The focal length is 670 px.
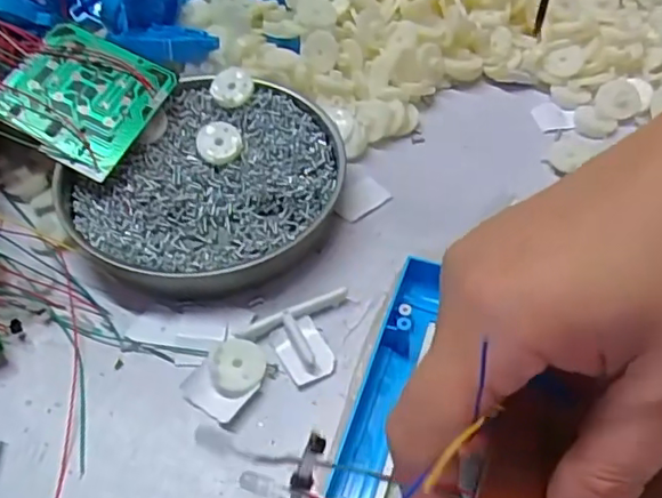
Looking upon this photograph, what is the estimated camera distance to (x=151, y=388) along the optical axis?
0.273 meters

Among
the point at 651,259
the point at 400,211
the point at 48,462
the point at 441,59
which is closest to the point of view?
the point at 651,259

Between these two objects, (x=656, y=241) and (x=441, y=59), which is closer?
(x=656, y=241)

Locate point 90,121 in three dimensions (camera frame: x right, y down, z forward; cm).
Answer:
(-11.9, -6.3, 33.3)

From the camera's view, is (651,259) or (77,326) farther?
(77,326)

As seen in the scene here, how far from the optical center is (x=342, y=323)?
0.294m

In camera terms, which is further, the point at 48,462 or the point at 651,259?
the point at 48,462

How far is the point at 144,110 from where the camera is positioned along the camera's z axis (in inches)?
13.45

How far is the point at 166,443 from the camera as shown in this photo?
259 millimetres

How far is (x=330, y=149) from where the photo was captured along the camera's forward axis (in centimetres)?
33.6

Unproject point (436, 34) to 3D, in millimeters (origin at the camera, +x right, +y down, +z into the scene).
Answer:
(61, -123, 386)

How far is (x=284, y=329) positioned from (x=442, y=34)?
20.5cm

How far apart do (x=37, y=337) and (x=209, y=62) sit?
173mm

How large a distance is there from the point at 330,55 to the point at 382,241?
126 millimetres

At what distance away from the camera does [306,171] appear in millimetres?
335

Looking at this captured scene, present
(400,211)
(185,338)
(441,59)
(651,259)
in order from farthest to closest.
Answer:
(441,59) → (400,211) → (185,338) → (651,259)

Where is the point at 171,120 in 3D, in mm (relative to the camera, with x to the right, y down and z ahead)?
(-84, -68, 356)

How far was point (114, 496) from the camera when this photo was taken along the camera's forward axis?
24.8 centimetres

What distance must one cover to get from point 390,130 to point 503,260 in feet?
0.690

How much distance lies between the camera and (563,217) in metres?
0.168

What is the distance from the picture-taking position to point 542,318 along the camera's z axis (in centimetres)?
15.6

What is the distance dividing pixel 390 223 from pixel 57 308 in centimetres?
15.9
